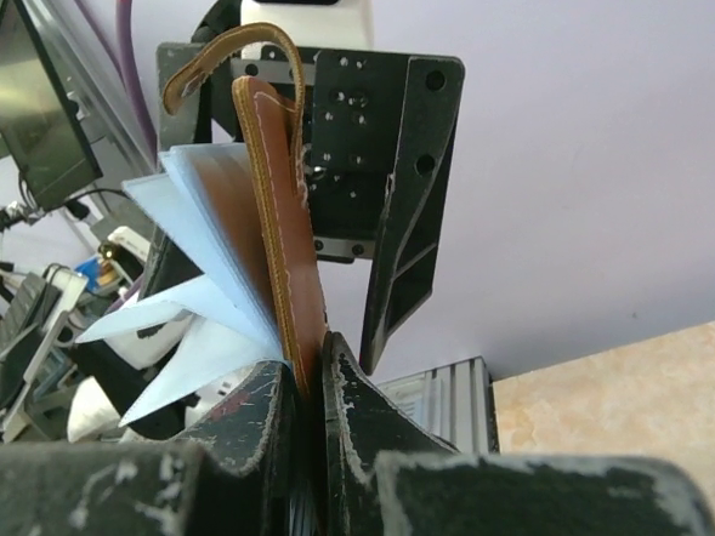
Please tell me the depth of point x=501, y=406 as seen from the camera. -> 68.7cm.
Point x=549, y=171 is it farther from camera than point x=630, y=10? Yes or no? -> Yes.
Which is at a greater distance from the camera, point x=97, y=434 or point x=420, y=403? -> Point x=97, y=434.
